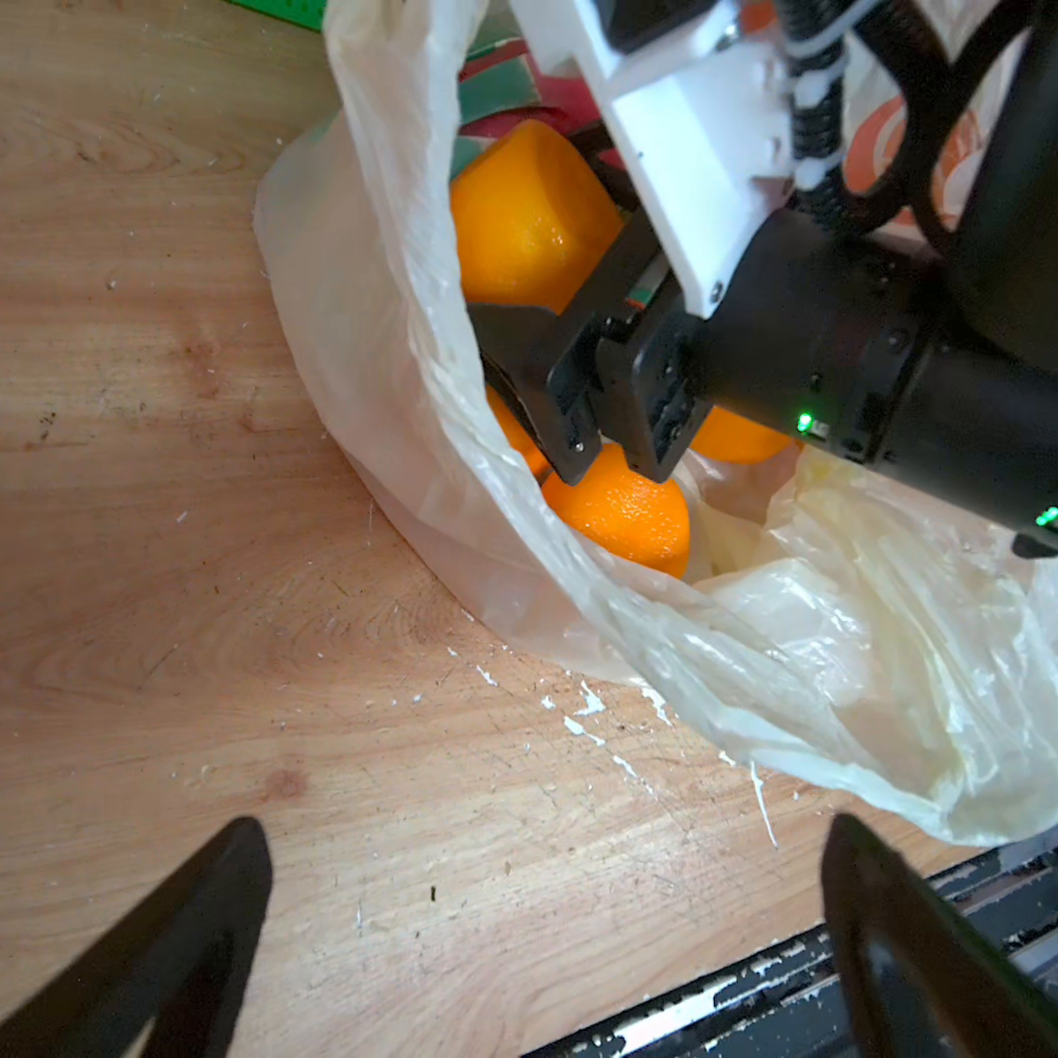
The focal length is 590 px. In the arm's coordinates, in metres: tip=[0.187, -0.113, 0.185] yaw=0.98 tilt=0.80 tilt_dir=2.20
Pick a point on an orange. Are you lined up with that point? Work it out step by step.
Orange: pixel (624, 512)
Spot straight below the gripper: (398, 748)
Gap right in the picture ≈ 0.082 m
Gap up in the picture ≈ 0.089 m
Picture right, in the arm's axes = (cos(yaw), sin(yaw)) = (cos(0.98), sin(0.98)) = (0.557, 0.830)
Picture up, in the arm's axes = (-sin(yaw), cos(yaw)) = (-0.830, 0.557)
Move = gap right × picture right + gap up × picture up = 0.082 × (0.557, 0.830) + 0.089 × (-0.830, 0.557) = (-0.028, 0.118) m
Goal = tip + move = (0.187, -0.113) + (-0.028, 0.118) = (0.159, 0.005) m
Length of the move = √((-0.028)² + 0.118²) = 0.121 m
Lined up (within 0.02 m)? 0.121 ≥ 0.02, so no
